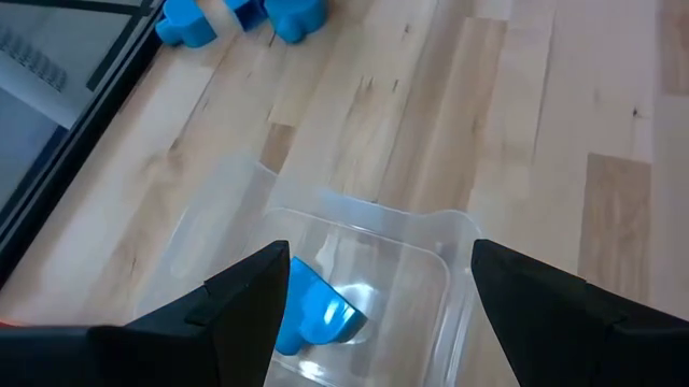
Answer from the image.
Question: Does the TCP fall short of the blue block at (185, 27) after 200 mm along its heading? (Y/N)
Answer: Y

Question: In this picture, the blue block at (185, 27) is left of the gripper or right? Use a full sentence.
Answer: The blue block at (185, 27) is positioned to the gripper's left.

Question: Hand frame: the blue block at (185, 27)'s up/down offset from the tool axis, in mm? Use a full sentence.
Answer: From the hand camera's perspective, the blue block at (185, 27) is offset from the gripper centerline by 103 mm up.

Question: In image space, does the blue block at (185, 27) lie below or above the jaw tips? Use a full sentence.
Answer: The blue block at (185, 27) appears above the jaw tips in the picture.

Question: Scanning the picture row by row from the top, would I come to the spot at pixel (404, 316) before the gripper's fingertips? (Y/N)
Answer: N.

